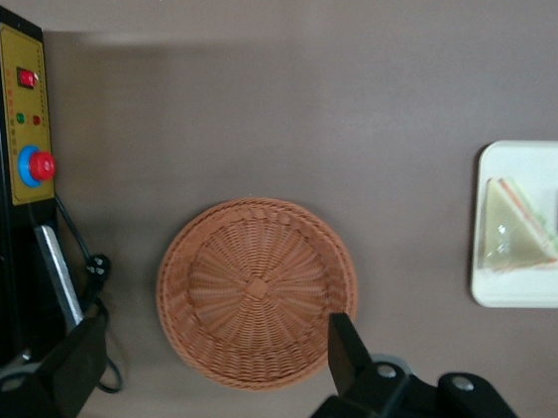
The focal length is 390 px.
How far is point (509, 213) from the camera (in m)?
0.609
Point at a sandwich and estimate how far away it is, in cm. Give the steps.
Pixel: (518, 240)
Opposite edges: (525, 194), (525, 266)
Size in pixels = 266 − 194 = 72 px
Physical size ≈ 11.8 cm
Depth = focal length × physical size ÷ size in pixels = 390 × 11.8 ÷ 72 = 63.9 cm
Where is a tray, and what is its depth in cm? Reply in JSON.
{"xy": [544, 167], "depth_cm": 60.3}
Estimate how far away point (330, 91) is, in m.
0.590
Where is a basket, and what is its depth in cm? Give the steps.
Pixel: (254, 274)
Opposite edges: (204, 375), (305, 210)
Size in pixels = √((305 − 204)² + (375 − 210)²) = 193 px
Physical size ≈ 29.2 cm
Depth = focal length × physical size ÷ size in pixels = 390 × 29.2 ÷ 193 = 59.0 cm
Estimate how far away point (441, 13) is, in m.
0.581
